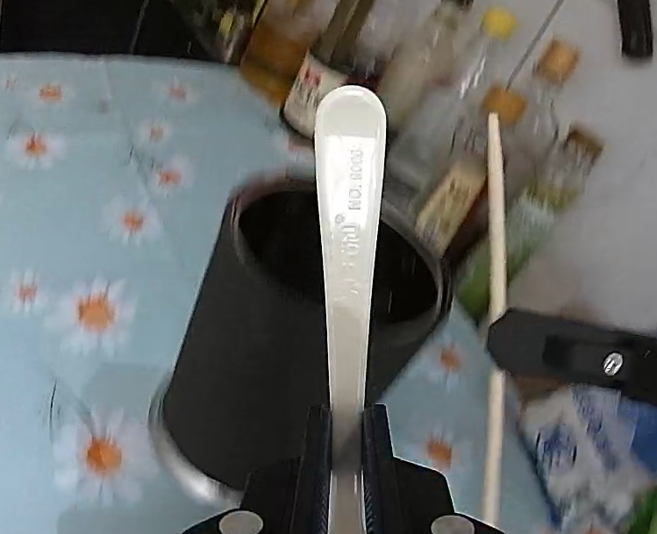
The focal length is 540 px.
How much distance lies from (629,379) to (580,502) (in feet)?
0.98

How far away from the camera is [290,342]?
201 millimetres

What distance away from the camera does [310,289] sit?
27.5cm

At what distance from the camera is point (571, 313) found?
0.43 meters

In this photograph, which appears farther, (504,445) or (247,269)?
(504,445)

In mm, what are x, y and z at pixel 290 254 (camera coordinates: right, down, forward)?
(-19, -6, 273)

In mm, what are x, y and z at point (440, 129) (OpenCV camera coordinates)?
(111, -138, 523)

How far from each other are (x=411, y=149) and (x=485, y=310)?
7.25 inches

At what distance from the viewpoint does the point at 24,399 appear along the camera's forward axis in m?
0.28

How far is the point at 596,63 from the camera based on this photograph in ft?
1.41

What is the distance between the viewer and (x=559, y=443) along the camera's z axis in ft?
1.27

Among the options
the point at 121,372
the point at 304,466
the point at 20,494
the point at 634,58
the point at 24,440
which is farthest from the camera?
the point at 634,58

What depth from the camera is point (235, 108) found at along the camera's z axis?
63.0cm

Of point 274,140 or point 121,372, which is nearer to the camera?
point 121,372

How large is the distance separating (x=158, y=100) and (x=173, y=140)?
0.09 metres

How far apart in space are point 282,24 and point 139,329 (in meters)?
0.44

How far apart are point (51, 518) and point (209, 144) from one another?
40.6 centimetres

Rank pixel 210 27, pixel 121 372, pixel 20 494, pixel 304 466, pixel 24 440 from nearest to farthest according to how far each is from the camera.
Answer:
pixel 304 466
pixel 20 494
pixel 24 440
pixel 121 372
pixel 210 27

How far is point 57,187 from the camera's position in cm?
41.9

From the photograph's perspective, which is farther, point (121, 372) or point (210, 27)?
point (210, 27)

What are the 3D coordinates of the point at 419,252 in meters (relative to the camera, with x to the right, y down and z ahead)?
(0.044, -0.007, 0.260)

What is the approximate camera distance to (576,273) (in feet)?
1.55

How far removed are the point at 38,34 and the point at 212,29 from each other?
369mm
